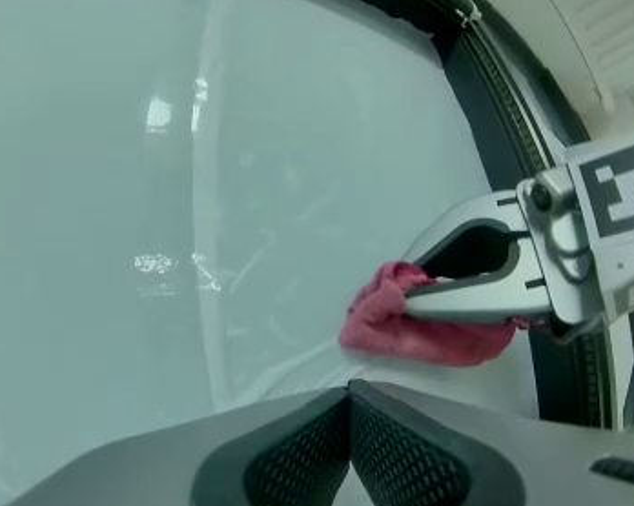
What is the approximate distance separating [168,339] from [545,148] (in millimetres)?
497

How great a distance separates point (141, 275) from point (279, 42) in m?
0.258

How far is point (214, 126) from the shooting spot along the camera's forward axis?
0.186 meters

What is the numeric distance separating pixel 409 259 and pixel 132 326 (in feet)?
0.579

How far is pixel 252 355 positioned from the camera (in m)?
0.155

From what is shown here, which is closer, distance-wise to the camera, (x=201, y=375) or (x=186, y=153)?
(x=201, y=375)

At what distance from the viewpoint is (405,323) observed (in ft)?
0.577

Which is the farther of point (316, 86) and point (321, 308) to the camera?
point (316, 86)

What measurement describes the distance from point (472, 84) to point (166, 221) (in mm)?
503

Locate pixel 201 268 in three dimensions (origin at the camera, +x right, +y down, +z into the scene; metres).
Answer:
(-0.068, 0.009, 0.156)

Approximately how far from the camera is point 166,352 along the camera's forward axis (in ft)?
0.441

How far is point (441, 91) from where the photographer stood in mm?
391

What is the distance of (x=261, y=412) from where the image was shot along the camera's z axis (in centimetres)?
8.3

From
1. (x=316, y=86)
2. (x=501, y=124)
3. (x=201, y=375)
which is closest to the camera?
(x=201, y=375)

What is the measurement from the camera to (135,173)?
5.98 inches

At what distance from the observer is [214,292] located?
0.156 meters

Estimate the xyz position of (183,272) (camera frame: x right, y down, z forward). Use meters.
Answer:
(-0.077, 0.011, 0.151)

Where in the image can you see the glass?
(86, 190)
